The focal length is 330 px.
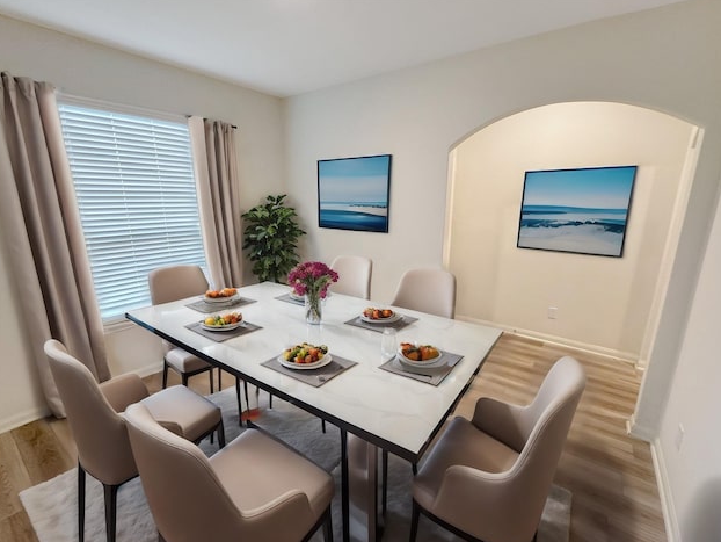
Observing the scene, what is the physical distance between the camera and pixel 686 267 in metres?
1.92

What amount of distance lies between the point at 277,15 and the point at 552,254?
3.23 metres

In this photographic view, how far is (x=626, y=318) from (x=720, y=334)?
1.97 metres

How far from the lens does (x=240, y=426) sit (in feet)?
7.40

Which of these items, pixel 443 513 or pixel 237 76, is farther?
pixel 237 76

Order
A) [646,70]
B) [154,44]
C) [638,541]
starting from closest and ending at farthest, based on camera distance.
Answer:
[638,541], [646,70], [154,44]

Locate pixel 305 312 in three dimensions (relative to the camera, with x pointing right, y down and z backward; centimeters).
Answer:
(-33, 25, -201)

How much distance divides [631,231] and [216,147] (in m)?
3.98

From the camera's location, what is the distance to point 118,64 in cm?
254

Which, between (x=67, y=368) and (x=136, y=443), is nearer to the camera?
(x=136, y=443)

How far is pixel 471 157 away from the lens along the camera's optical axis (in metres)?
3.86

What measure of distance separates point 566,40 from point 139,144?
10.7ft

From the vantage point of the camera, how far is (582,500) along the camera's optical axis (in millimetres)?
1695

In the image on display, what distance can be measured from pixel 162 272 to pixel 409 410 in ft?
6.99

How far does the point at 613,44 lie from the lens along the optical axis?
2016 mm

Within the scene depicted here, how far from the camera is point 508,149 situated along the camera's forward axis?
3609mm

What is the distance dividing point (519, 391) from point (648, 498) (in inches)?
39.3

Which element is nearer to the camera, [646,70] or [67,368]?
[67,368]

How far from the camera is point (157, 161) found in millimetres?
2893

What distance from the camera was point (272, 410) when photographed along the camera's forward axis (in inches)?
94.7

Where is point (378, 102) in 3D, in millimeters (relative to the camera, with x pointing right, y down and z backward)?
(167, -1548, -3048)

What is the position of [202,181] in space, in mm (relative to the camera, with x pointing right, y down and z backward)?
(-1471, -830, -3086)

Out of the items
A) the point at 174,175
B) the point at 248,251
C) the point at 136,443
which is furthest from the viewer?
the point at 248,251
